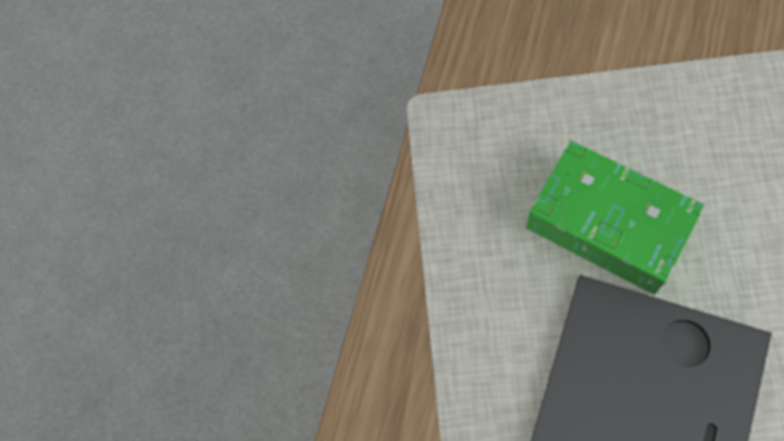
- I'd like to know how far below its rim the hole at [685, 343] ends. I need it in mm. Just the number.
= 11
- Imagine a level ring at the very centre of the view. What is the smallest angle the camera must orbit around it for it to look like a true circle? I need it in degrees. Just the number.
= 19
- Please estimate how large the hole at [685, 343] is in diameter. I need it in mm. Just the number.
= 45
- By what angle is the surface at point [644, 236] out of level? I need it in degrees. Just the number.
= 0
